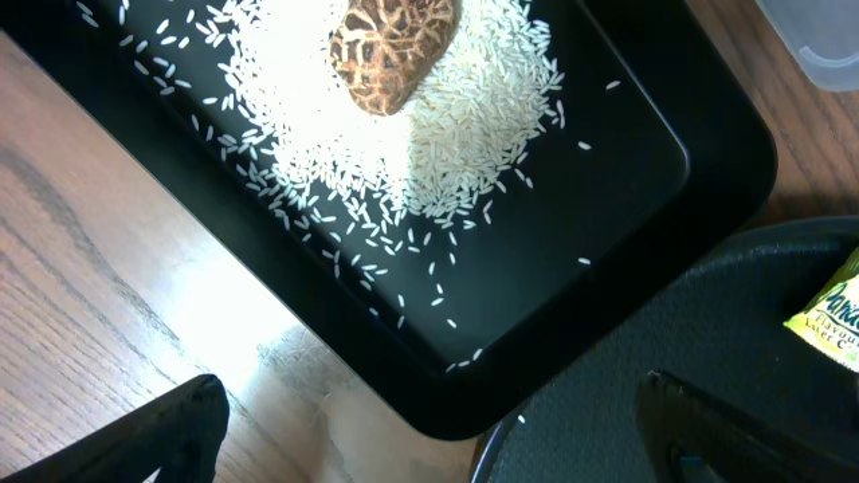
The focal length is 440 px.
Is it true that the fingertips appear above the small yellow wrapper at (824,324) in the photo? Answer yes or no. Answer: no
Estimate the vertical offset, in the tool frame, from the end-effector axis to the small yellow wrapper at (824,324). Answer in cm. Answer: down 6.0 cm
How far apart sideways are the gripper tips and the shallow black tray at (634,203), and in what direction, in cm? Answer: right 9.9 cm
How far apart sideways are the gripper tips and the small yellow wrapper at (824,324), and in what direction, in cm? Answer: right 19.8 cm
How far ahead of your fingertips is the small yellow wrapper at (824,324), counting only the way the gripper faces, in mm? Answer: 107 mm
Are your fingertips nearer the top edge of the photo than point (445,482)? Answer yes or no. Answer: yes
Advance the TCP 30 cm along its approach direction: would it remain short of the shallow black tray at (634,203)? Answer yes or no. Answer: no
